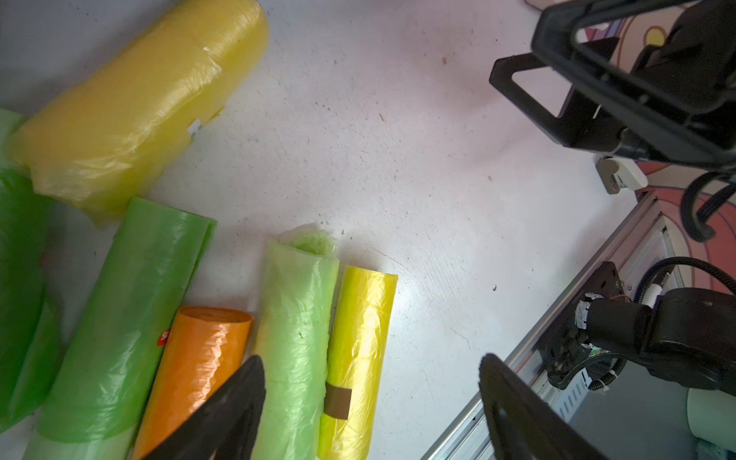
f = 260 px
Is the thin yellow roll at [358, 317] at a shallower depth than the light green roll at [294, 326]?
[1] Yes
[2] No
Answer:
[2]
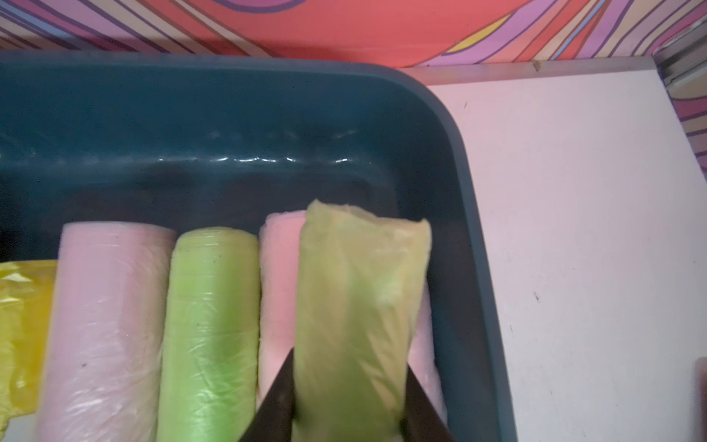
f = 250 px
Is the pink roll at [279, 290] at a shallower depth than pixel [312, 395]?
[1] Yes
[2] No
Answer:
[2]
